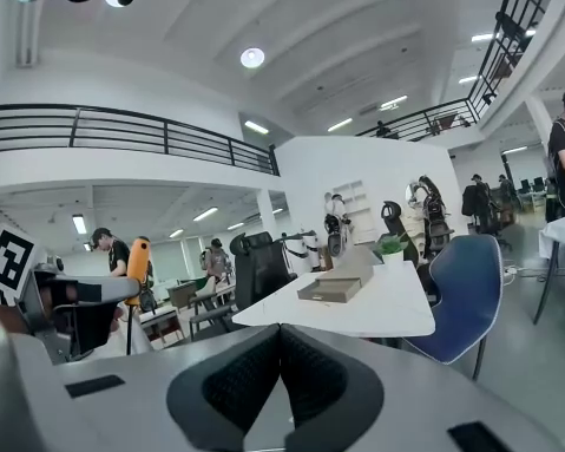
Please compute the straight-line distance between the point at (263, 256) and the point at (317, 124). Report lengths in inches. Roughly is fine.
295 inches
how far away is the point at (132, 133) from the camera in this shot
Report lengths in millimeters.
2374 millimeters
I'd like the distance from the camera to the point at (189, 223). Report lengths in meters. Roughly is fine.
5.79 meters
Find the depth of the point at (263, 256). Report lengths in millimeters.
1983 millimeters
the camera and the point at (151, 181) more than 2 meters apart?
yes
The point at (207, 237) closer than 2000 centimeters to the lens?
yes
